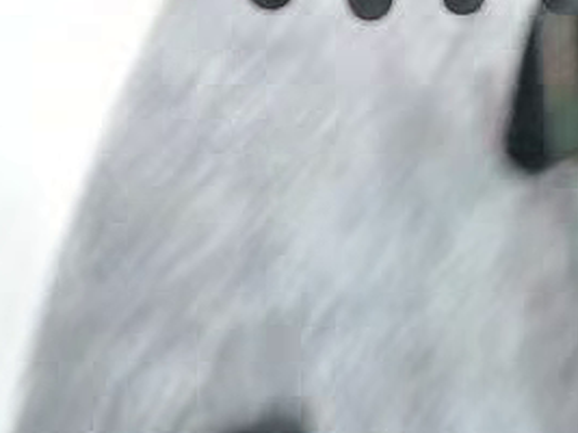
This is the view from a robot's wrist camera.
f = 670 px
Find the distance between the spot at pixel (323,211) and the camera.
A. 31.5 cm B. 65.4 cm C. 15.2 cm
B
Taking 30 cm as the threshold, is the spot at pixel (492,379) beyond it from the camera?
A. Yes B. No
A
how far is it the spot at pixel (492,379) to the spot at pixel (507,425)
A. 2.0 cm B. 4.0 cm
B
Please report the distance between the lens and the spot at pixel (156,258).
A. 421.4 cm B. 64.8 cm C. 225.8 cm D. 121.0 cm
B
What is the distance between the spot at pixel (323,211) and the spot at pixel (473,154), measured point to point?
A. 7.8 cm B. 11.3 cm C. 16.2 cm
C
